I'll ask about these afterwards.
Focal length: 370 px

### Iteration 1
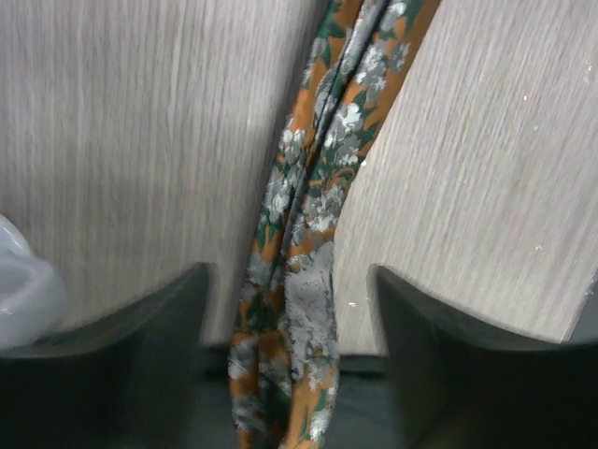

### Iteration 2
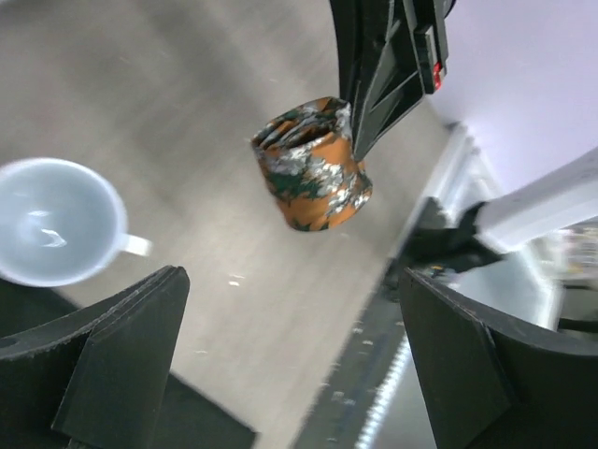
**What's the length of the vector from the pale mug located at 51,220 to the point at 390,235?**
45.7 centimetres

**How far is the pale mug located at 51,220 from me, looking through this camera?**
28.8 centimetres

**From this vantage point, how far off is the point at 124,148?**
36.1 centimetres

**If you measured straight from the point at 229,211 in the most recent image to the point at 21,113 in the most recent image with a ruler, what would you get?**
21.0 centimetres

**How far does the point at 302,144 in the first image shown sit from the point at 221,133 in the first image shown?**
3.6 centimetres

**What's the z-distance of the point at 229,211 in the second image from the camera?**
42.4 centimetres

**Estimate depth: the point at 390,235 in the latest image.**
59.0 centimetres

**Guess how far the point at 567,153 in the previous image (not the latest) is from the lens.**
21.0 centimetres

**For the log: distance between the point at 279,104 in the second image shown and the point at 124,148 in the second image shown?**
20.6 centimetres

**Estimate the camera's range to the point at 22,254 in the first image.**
15.6 centimetres

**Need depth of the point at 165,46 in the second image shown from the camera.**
39.6 centimetres

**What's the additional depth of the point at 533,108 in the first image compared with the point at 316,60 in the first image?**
4.1 centimetres

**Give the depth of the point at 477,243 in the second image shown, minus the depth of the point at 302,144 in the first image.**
33.5 centimetres

